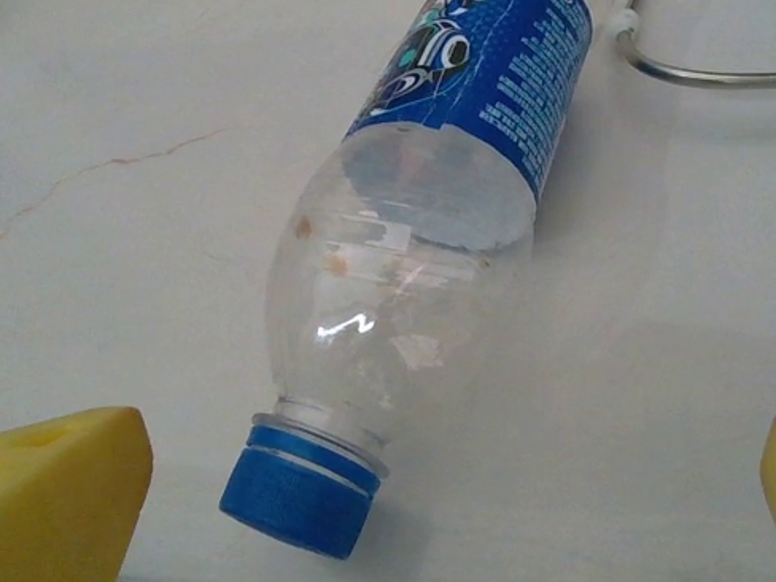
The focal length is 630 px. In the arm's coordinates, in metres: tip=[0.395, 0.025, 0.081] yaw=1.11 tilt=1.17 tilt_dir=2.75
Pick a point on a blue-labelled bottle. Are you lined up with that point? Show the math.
Blue-labelled bottle: at (438, 170)
Spot straight below the gripper: (502, 545)
Offset right in the picture ≈ -0.007 m
Offset up in the picture ≈ 0.073 m
Picture right, in the arm's axes = (cos(yaw), sin(yaw)) = (cos(1.11), sin(1.11)) = (0.445, 0.896)
Picture up, in the arm's axes = (-sin(yaw), cos(yaw)) = (-0.896, 0.445)
Move = offset right × picture right + offset up × picture up = -0.007 × (0.445, 0.896) + 0.073 × (-0.896, 0.445) = (-0.069, 0.026) m
Goal = tip + move = (0.395, 0.025) + (-0.069, 0.026) = (0.326, 0.051) m
Distance to move = √((-0.069)² + 0.026²) = 0.074 m
Lined up (within 0.02 m)? 0.074 ≥ 0.02, so no
